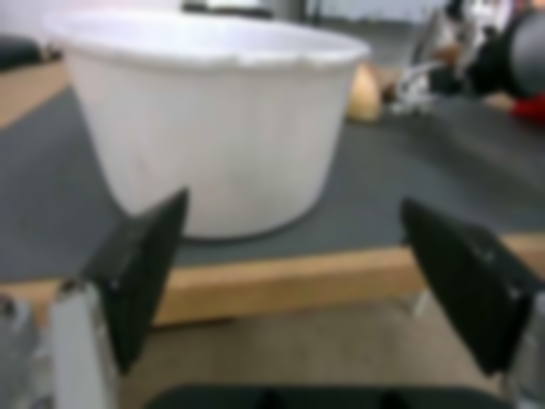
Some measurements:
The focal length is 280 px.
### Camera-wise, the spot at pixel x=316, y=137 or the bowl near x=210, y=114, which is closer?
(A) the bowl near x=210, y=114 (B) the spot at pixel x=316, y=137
(A) the bowl near x=210, y=114

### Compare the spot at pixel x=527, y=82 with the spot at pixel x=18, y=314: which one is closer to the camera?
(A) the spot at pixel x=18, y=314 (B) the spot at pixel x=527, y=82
(A) the spot at pixel x=18, y=314

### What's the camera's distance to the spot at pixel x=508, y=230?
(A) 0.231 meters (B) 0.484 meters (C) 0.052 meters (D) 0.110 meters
(A) 0.231 meters

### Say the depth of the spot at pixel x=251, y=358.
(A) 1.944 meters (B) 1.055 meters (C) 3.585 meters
(B) 1.055 meters

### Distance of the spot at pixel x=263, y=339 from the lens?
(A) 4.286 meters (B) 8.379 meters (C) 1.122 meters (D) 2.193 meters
(C) 1.122 meters

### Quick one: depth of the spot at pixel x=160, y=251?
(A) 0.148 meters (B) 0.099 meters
(B) 0.099 meters

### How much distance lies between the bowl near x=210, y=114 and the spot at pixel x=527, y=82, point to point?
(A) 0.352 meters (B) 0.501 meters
(A) 0.352 meters

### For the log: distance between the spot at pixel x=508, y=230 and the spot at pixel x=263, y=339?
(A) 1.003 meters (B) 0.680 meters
(A) 1.003 meters

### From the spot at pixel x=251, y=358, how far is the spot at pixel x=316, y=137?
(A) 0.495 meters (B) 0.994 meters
(B) 0.994 meters

